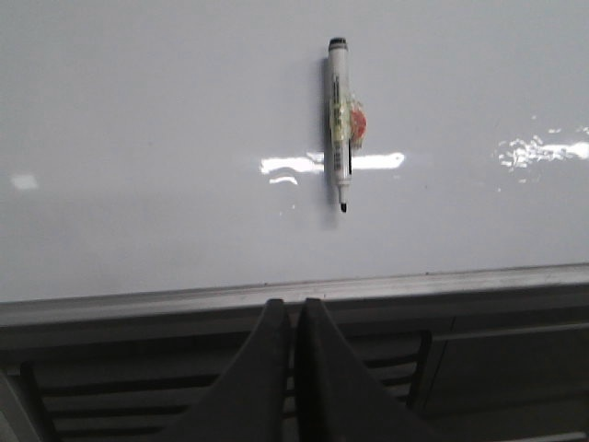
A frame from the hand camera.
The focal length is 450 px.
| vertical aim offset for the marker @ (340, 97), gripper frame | 1 inch up. |
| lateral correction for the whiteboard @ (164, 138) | 4 inches left. |
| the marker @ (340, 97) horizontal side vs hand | Right. |
